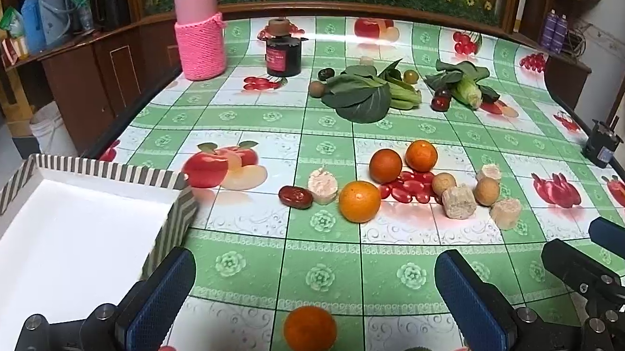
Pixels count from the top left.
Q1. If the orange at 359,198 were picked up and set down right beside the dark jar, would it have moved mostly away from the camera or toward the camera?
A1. Away from the camera

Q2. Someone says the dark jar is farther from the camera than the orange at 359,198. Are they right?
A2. Yes

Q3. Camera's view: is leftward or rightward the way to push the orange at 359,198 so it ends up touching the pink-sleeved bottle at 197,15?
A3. Leftward

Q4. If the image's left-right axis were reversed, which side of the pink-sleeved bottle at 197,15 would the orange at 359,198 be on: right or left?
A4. Left

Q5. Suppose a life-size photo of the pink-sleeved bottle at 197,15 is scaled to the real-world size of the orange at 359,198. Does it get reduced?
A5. Yes

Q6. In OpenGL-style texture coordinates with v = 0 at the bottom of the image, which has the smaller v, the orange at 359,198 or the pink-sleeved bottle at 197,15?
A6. The orange

